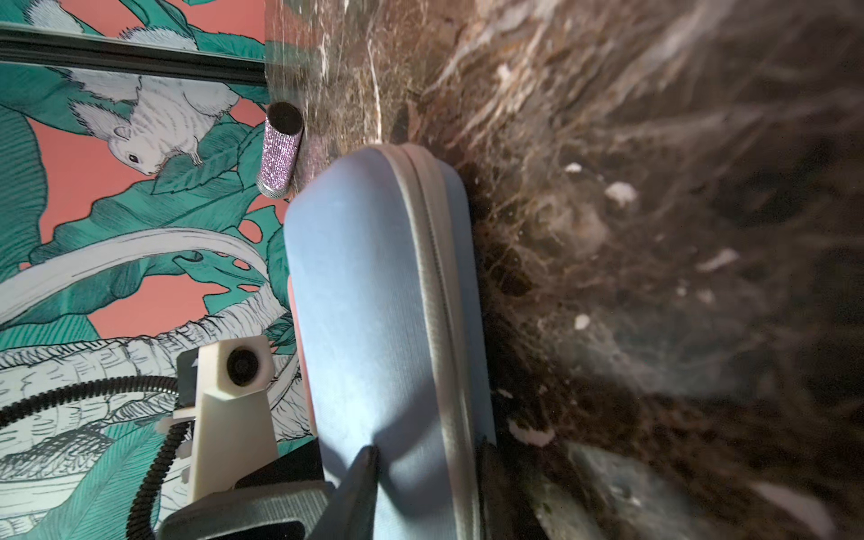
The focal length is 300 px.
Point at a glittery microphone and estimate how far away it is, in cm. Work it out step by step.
Pixel: (283, 124)
Opposite edges: (262, 147), (298, 152)
Size in the image = √((298 - 262)² + (152 - 147)²) = 36 px
Physical size ≈ 4.2 cm
Distance = focal length · physical size / size in the image = 300 · 4.2 / 36 = 35.0 cm
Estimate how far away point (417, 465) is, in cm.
8.2
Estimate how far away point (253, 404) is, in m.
0.176
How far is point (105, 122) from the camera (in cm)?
49.6
